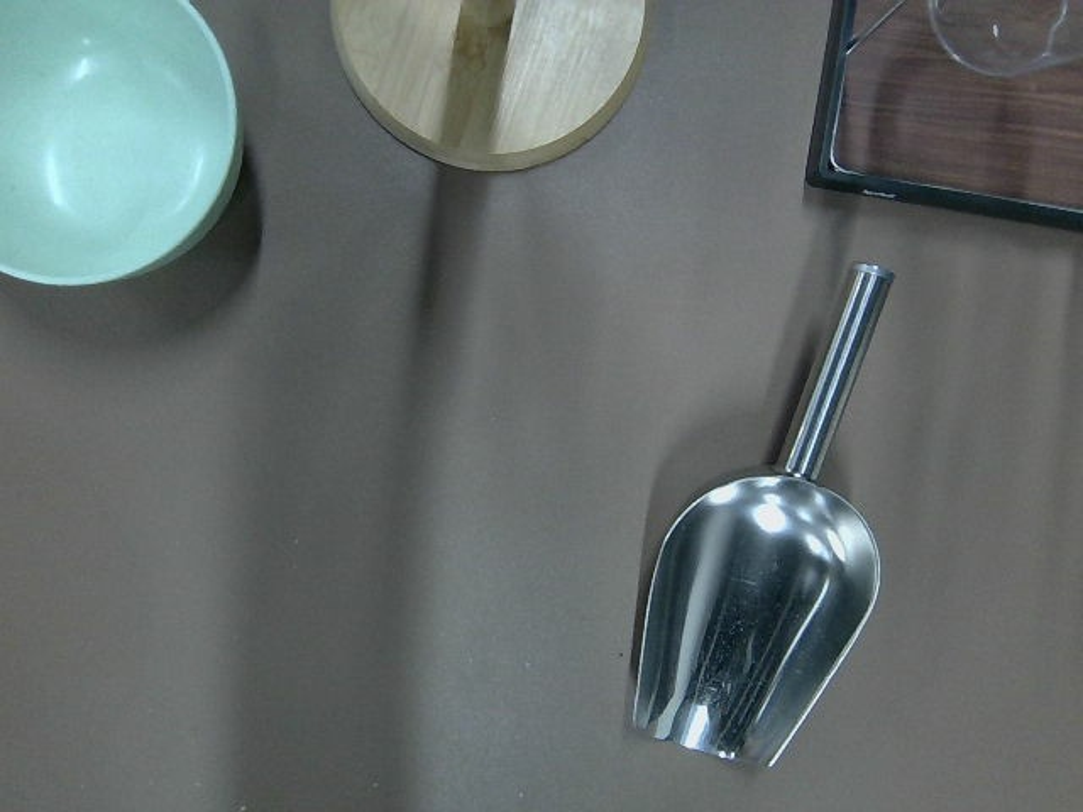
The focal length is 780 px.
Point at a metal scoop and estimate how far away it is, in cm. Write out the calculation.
Location: (765, 582)
Opposite edges: (734, 480), (879, 573)
Size in pixels = sqrt((879 - 734)^2 + (573 - 480)^2) = 172 px
Physical size: about 7.6 cm
Distance = focal length * physical size / size in pixels = 780 * 7.6 / 172 = 34.5 cm
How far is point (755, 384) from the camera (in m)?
0.382
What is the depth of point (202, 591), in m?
0.374
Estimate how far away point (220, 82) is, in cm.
32.3
